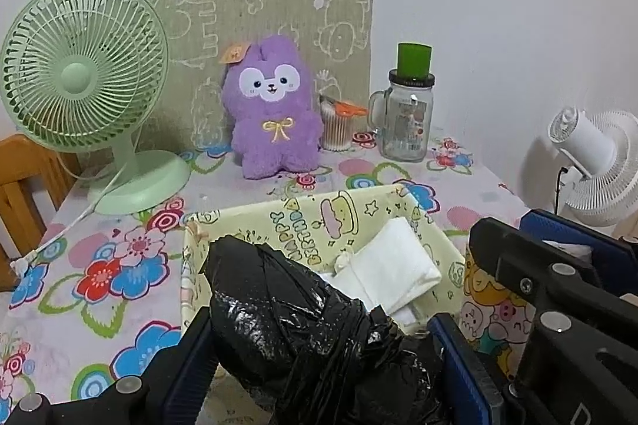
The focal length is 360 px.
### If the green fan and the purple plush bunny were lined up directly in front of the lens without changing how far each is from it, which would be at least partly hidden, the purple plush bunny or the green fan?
the purple plush bunny

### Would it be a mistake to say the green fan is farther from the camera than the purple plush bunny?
yes

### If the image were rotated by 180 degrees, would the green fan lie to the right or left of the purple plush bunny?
right

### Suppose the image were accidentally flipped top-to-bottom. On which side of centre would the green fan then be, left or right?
left

